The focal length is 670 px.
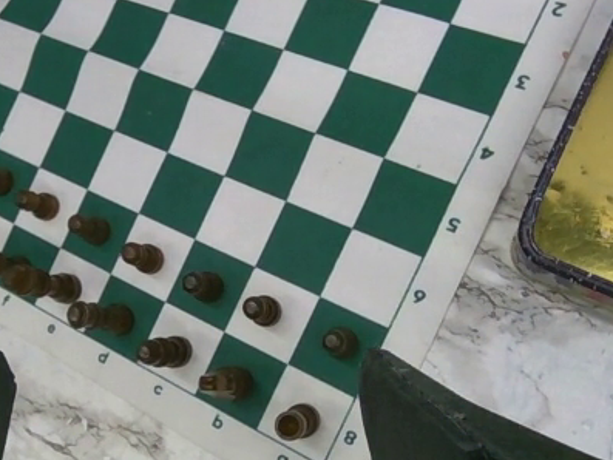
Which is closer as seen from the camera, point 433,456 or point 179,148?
point 433,456

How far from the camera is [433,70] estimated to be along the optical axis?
345 mm

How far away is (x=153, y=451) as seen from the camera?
1.113 feet

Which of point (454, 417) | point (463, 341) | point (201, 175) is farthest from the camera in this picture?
point (201, 175)

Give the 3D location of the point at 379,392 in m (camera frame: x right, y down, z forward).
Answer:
(0.014, 0.032, 0.135)

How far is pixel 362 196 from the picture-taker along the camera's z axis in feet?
1.12

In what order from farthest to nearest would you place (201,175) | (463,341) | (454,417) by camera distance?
(201,175) > (463,341) > (454,417)

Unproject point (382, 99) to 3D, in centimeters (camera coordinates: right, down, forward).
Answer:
(3.6, -6.4, 34.7)

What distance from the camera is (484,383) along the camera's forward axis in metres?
0.31

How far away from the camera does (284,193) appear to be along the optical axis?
0.35m

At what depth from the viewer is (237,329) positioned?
0.34 metres

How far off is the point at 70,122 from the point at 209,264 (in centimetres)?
12.4

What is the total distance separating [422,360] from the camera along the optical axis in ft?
1.05

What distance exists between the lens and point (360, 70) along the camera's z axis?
0.35 m

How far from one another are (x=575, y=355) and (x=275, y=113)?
0.601 feet

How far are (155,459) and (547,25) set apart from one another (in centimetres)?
28.6

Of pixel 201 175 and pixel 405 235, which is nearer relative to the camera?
pixel 405 235

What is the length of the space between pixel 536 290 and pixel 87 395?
0.23 metres

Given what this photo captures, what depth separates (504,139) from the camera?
33.2 centimetres

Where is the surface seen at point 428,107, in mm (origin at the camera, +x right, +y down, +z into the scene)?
(57, -59, 342)

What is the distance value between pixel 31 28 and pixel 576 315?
34.2cm

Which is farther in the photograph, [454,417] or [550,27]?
[550,27]

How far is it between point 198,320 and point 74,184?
4.37 inches
